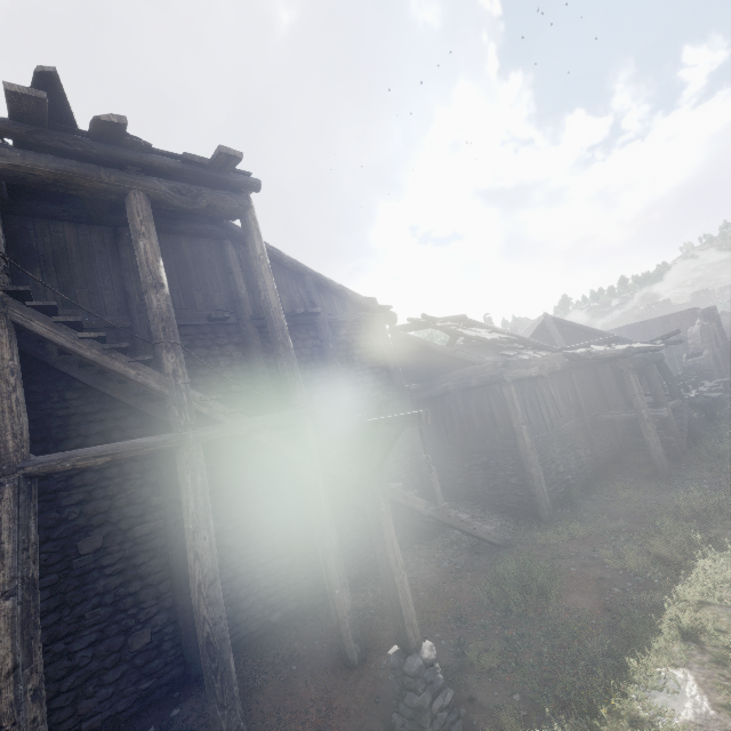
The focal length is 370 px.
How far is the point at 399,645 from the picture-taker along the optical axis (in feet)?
18.2

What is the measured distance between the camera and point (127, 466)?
761cm

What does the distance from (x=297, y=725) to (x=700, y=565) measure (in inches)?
343

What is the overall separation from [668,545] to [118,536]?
12249 mm

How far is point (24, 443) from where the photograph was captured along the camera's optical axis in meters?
5.21

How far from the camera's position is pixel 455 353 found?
576 inches

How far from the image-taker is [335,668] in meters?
7.18

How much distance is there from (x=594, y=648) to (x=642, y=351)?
41.0 feet

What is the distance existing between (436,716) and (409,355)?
41.8 ft

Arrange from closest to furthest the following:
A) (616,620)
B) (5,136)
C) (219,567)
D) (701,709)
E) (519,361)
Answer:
(701,709) < (5,136) < (616,620) < (219,567) < (519,361)

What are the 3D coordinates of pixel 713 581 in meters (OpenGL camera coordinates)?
(6.80, -4.23, -7.14)

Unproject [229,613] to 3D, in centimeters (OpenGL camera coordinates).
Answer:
(-297, -541, -796)

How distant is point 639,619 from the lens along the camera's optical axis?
6766 millimetres

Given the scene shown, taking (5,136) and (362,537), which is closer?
(5,136)

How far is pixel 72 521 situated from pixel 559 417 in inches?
597

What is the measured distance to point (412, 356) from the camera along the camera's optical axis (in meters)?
16.5

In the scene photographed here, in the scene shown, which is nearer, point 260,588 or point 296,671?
point 296,671

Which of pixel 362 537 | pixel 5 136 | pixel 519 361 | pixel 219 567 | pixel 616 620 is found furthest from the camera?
pixel 519 361

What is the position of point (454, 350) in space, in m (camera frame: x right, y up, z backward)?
(3.52, 0.61, -14.54)

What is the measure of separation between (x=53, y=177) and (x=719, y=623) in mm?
13561

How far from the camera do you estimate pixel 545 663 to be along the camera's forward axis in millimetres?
6266

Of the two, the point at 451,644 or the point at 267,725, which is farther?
the point at 451,644

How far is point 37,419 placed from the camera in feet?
23.0
